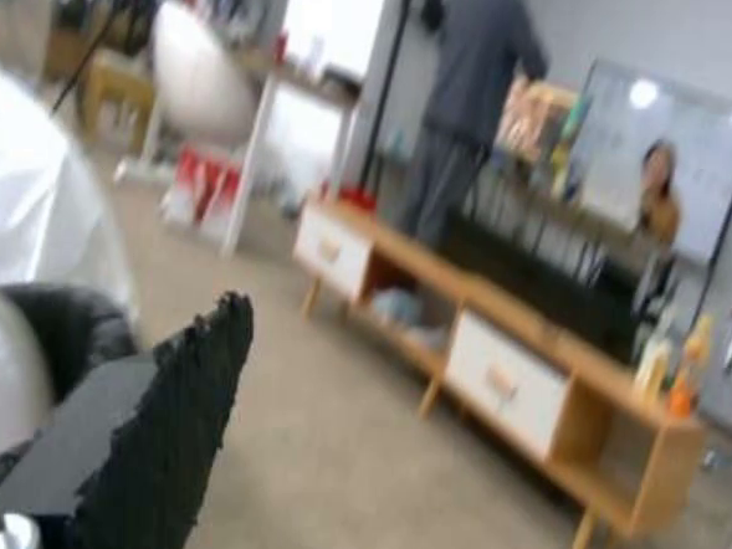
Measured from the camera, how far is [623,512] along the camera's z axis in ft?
5.036

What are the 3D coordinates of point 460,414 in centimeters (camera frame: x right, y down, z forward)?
(37.0, 40.2, 228.8)

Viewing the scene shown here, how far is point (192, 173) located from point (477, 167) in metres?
1.360

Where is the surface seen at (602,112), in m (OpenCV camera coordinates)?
(1.916, -0.992, 4.719)

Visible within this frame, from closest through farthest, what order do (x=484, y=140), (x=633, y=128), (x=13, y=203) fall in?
(x=13, y=203), (x=484, y=140), (x=633, y=128)

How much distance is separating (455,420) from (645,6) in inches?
147.43

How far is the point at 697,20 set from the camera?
437.1 centimetres

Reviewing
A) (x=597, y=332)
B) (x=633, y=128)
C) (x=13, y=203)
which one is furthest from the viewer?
(x=633, y=128)

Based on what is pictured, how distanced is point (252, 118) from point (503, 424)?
1.986 metres

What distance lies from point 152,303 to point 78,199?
4.331 ft

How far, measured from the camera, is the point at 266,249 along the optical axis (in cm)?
331.3

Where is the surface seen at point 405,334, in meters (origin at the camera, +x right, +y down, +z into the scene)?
(0.153, 0.163, 2.202)

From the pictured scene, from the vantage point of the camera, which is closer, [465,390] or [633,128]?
[465,390]

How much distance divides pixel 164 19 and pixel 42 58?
33.35 inches

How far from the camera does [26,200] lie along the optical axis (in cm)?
81.3

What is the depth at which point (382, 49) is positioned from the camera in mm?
4281

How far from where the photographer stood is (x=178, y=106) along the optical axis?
10.632ft

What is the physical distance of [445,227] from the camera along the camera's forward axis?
96.21 inches

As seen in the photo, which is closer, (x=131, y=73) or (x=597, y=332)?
(x=597, y=332)

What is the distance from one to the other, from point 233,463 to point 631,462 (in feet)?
3.812

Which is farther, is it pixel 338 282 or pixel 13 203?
pixel 338 282

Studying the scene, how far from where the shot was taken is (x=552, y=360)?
1.755 metres

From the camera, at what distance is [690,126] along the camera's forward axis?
13.893 ft
